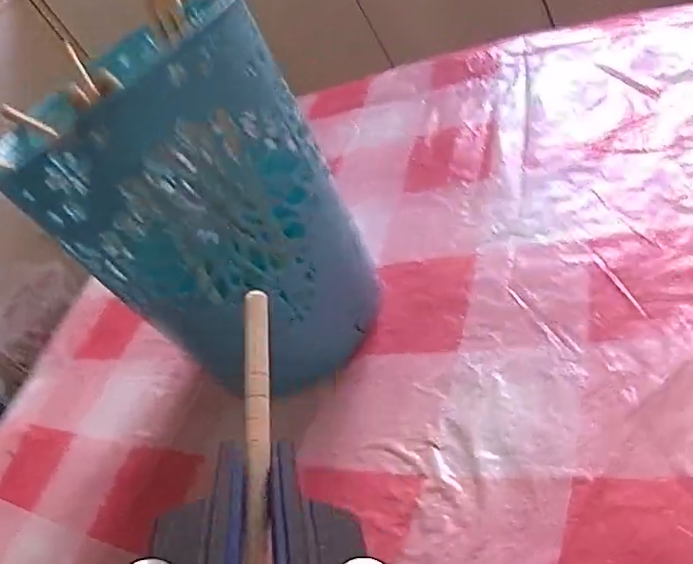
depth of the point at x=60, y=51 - 132.4 cm
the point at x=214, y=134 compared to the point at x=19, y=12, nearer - the point at x=214, y=134
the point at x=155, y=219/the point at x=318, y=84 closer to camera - the point at x=155, y=219
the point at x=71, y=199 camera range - 18.0 cm
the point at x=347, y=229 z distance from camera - 25.5 cm
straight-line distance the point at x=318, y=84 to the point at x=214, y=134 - 121.0 cm
